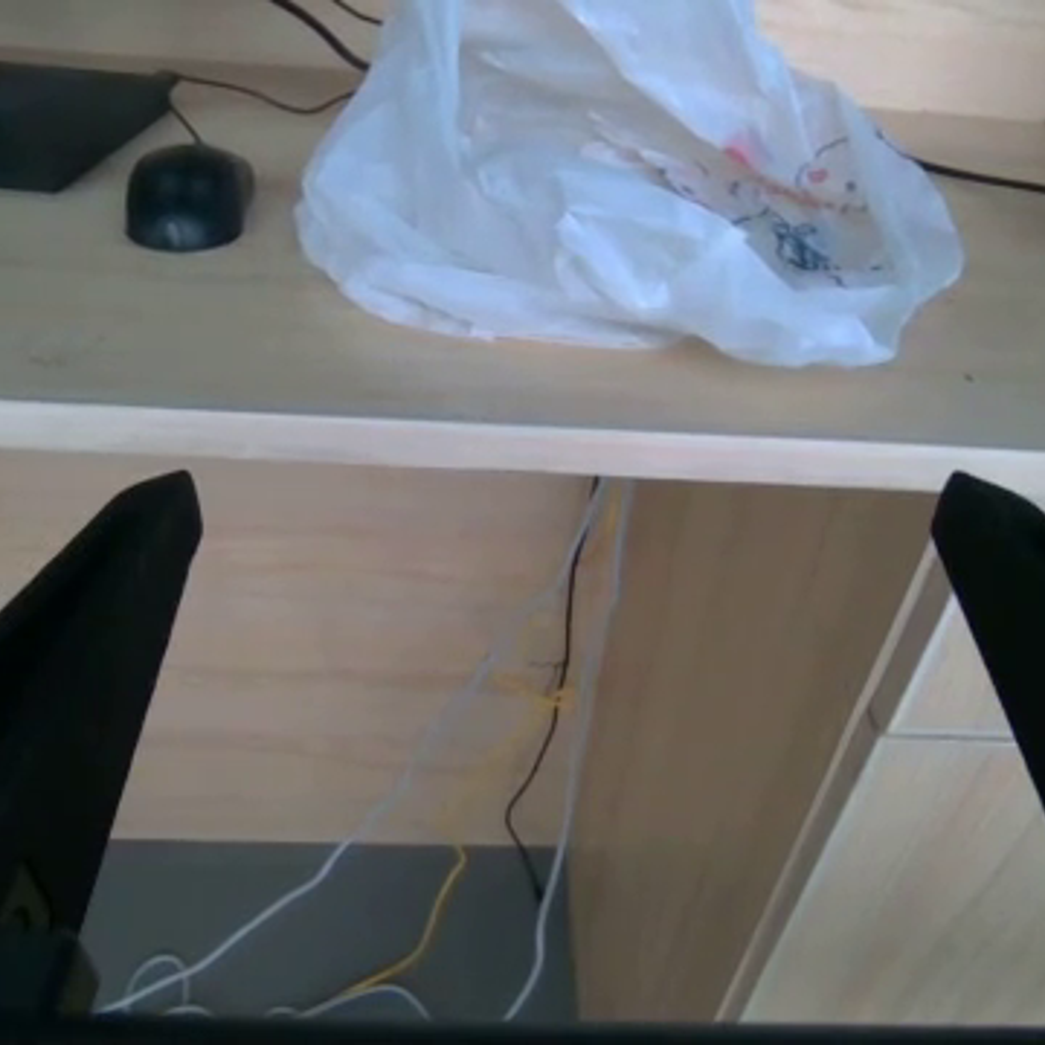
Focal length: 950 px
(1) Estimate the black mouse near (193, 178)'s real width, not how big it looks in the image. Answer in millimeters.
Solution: 53 millimeters
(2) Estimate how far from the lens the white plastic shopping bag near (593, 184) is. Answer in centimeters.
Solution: 29.9 centimeters
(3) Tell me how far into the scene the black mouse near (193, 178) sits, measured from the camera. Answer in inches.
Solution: 16.5 inches
